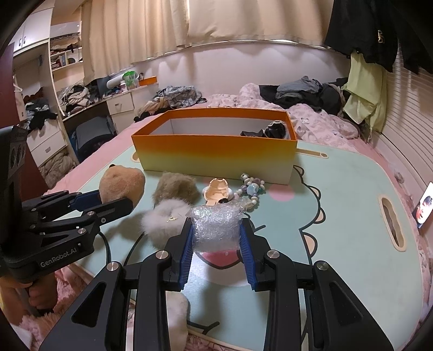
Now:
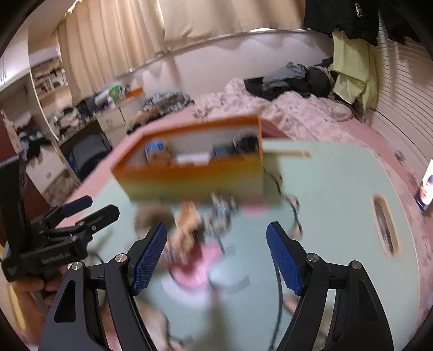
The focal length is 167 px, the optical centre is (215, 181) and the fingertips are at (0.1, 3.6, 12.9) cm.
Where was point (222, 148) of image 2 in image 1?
[251, 133]
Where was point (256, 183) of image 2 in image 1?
[286, 167]
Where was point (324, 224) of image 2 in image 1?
[343, 214]
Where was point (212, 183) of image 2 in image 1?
[241, 163]
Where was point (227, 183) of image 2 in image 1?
[258, 164]
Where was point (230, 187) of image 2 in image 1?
[260, 169]
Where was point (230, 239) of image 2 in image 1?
[260, 218]
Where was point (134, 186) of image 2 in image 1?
[155, 157]
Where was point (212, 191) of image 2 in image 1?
[242, 169]
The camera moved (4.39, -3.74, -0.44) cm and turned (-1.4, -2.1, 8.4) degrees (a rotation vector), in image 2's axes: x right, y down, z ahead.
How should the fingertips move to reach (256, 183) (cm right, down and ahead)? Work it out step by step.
Match in image 1: (286, 167)
Lens distortion: too large to triangulate
Estimated depth ~ 19.5 cm
Right of the camera = (x - centre x) * depth / focal length = (256 - 215) * 19.5 / 167 = 4.8 cm
Down from the camera = (y - centre y) * depth / focal length = (183 - 181) * 19.5 / 167 = 0.2 cm
From the fingertips = (right, down, depth) - fingertips = (4.8, 0.2, 19.5) - (0.1, 3.6, 12.9) = (4.7, -3.4, 6.6) cm
Between the fingers? no
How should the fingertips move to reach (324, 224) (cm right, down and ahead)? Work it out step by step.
Match in image 1: (343, 214)
Lens distortion: too large to triangulate
Estimated depth ~ 16.0 cm
Right of the camera ~ 12.8 cm
Down from the camera ~ 5.1 cm
From the fingertips = (right, down, depth) - fingertips = (12.8, 5.1, 16.0) - (0.1, 3.6, 12.9) = (12.7, 1.5, 3.1) cm
Between the fingers? no
